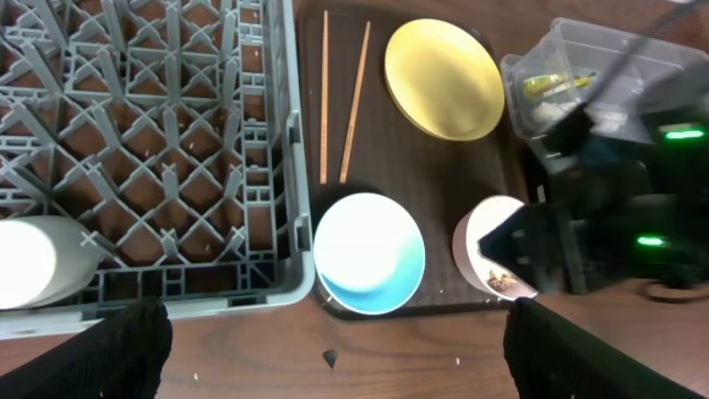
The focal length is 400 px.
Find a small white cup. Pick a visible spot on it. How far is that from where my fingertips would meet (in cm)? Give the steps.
Where the fingertips would meet: pixel (328, 320), depth ~ 9.5 cm
Small white cup: pixel (17, 262), depth ~ 25.6 cm
Forward = object depth - fingertip depth = 25.6 - 9.5 = 16.1 cm
Right of the fingertips ~ -20.4 cm
Down from the fingertips ~ 2.0 cm
Distance = sqrt(forward**2 + right**2 + down**2) = sqrt(16.1**2 + (-20.4)**2 + 2.0**2) = 26.1 cm
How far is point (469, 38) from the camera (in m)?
0.570
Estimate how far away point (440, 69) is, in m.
0.555
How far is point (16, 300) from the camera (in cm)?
25.4
